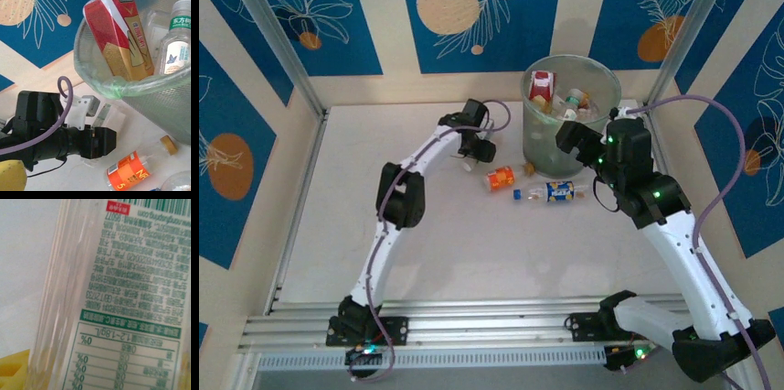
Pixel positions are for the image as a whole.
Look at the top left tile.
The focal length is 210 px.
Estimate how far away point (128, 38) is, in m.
0.291
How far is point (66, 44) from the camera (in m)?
0.600
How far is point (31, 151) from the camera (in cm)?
32.8
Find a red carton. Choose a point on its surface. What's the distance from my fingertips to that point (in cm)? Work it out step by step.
Where the fingertips would meet: pixel (128, 171), depth ≈ 9.4 cm
Red carton: pixel (118, 33), depth ≈ 28.5 cm
Ahead = object depth − fingertip depth = 28.5 − 9.4 = 19.1 cm
Right of the fingertips ≈ -1.0 cm
Down from the fingertips ≈ -12.0 cm
Total distance = √(ahead² + right² + down²) = √(19.1² + (-1.0)² + (-12.0)²) = 22.6 cm
